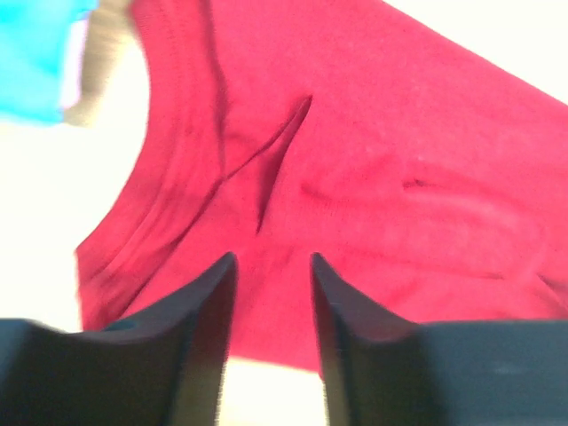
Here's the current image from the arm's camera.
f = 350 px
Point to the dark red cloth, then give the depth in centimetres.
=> (373, 177), 23 centimetres
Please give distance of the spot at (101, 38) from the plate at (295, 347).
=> No plate visible
